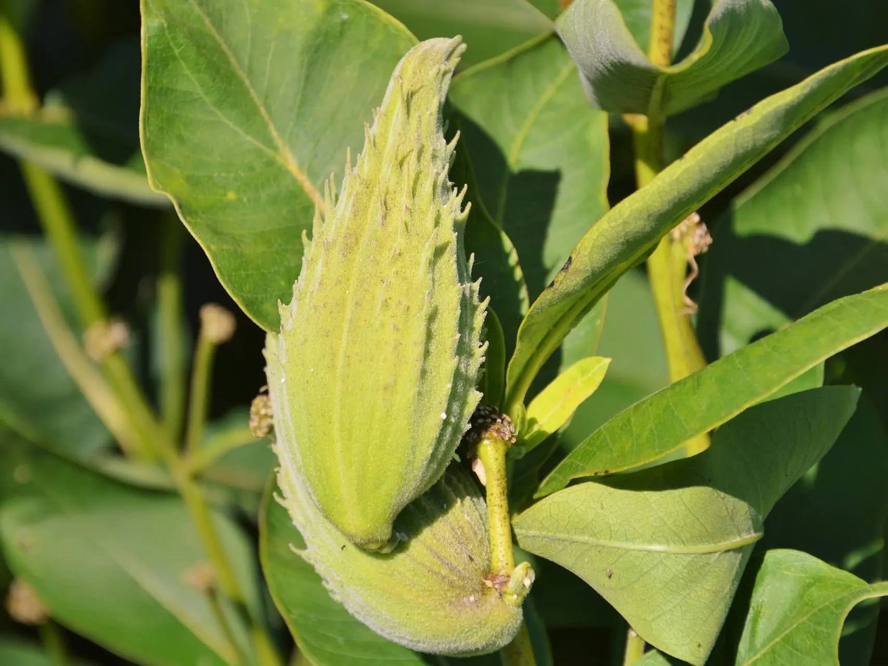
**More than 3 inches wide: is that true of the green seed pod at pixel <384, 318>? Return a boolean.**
False

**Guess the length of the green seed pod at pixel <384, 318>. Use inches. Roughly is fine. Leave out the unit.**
4

